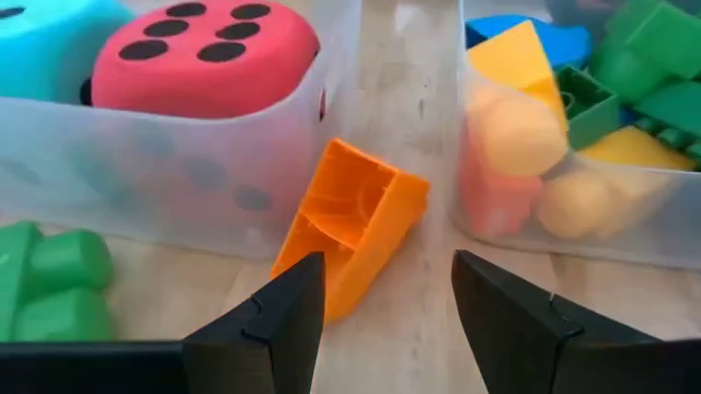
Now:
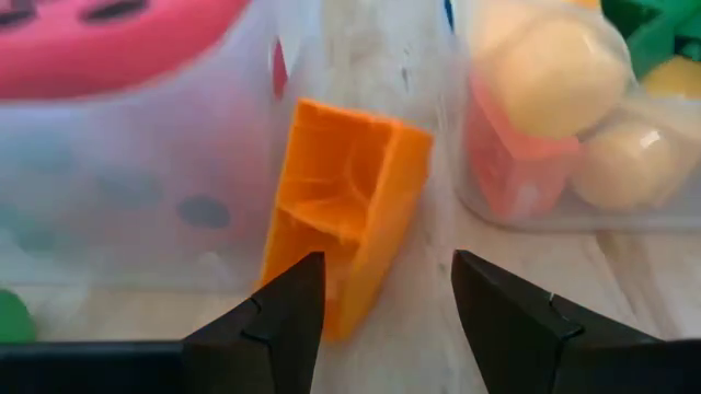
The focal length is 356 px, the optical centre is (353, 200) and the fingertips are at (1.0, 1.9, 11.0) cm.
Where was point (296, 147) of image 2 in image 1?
[323, 172]
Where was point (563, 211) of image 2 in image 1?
[525, 234]
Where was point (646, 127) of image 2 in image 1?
[592, 178]
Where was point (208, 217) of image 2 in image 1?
[255, 203]
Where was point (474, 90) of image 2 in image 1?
[469, 131]
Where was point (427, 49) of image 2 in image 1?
[443, 86]
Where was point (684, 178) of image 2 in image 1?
[618, 221]
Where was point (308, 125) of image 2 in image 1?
[335, 158]
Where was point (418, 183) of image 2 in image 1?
[410, 214]
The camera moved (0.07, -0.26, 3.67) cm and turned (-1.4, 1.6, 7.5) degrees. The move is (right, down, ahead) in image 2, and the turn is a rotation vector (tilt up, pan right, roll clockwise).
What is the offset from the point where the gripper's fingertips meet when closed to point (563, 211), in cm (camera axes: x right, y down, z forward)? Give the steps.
Match in image 1: (525, 234)
Lens distortion: small
Without the rotation = (525, 234) rotated by (1.4, -1.6, -7.5) degrees = (515, 203)
Shift in x = 515 - 563 = -48 px
Pixels from centre = 515 - 353 = 162 px
Depth = (focal length × move right - pixels from centre × move ahead) / shift = (356 × 0.07 - 162 × 3.67) / (-48) = (24.92 - 594.54) / (-48) = -569.62 / (-48) = 11.9 cm
Right of the camera = (x - centre x) × depth / focal length = (563 - 353) × 11.9 / 356 = 7.0 cm
Down from the camera = (y - centre y) × depth / focal length = (211 - 200) × 11.9 / 356 = 0.4 cm
From the fingertips = (right, down, depth) - fingertips = (7.0, 0.4, 11.9) - (1.0, 1.9, 11.0) = (6.0, -1.5, 0.9) cm
Between the fingers? no
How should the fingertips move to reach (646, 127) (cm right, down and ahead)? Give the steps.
Match in image 1: (592, 178)
Lens distortion: small
Without the rotation = (592, 178) rotated by (1.4, -1.6, -7.5) degrees = (573, 140)
Shift in x = 573 - 646 = -73 px
Pixels from centre = 573 - 353 = 220 px
Depth = (focal length × move right - pixels from centre × move ahead) / shift = (356 × 0.07 - 220 × 3.67) / (-73) = (24.92 - 807.4) / (-73) = -782.48 / (-73) = 10.7 cm
Right of the camera ≈ 9.0 cm
Down from the camera ≈ -2.2 cm
From the fingertips = (right, down, depth) - fingertips = (9.0, -2.2, 10.7) - (1.0, 1.9, 11.0) = (8.0, -4.1, -0.3) cm
Between the fingers? no
